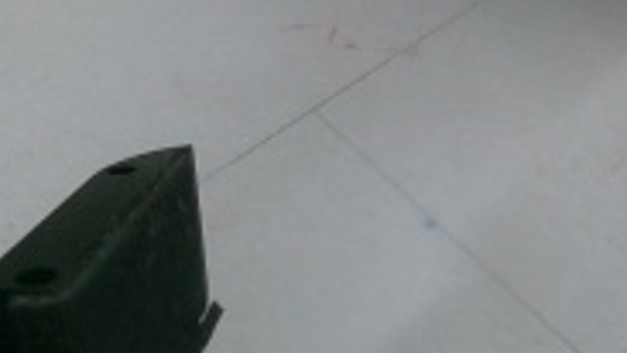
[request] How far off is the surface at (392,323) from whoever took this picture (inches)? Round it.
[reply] 6 in.
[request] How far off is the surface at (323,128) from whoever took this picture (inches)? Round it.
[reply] 7 in.
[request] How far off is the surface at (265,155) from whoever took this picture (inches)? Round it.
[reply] 7 in.
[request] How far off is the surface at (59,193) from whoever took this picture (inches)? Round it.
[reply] 7 in.
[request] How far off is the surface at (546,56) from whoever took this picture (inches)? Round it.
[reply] 8 in.
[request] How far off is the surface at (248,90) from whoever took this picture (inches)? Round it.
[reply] 8 in.
